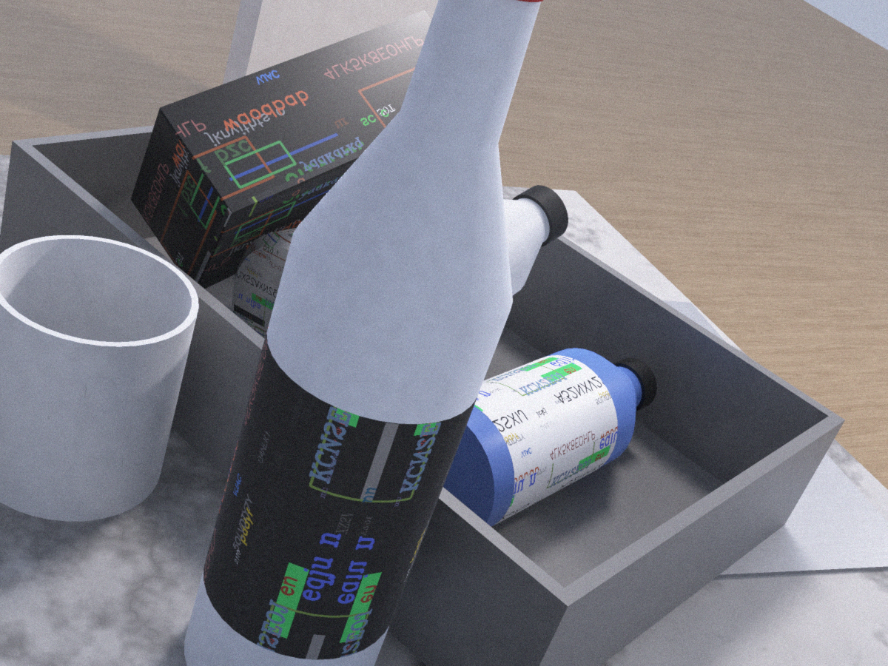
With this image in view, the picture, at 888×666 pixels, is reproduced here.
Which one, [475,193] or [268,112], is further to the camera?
[268,112]

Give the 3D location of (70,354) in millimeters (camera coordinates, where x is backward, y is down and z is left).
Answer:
(-474, 9, 146)

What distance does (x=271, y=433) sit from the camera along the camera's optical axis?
1.323ft

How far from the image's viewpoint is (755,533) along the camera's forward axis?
63.2 cm

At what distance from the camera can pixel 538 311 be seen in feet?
2.46

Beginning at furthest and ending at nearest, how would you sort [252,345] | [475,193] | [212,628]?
[252,345] > [212,628] > [475,193]

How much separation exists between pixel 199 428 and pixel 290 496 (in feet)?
0.59

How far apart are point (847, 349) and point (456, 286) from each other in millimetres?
2565

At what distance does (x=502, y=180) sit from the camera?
9.832 ft

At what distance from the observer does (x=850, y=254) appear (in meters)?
3.29

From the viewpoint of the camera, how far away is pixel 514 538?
592 millimetres

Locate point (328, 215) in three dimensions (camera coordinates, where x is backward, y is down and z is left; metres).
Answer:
(-0.378, -0.037, 0.036)

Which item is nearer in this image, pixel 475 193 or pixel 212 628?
pixel 475 193

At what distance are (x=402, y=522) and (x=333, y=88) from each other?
0.29 metres

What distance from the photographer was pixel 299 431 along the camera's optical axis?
394 mm

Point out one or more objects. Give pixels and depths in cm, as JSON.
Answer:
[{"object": "box", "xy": [269, 146], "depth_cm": 59.4}]

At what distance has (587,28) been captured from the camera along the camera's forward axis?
14.703ft

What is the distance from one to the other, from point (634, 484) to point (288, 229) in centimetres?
23.3
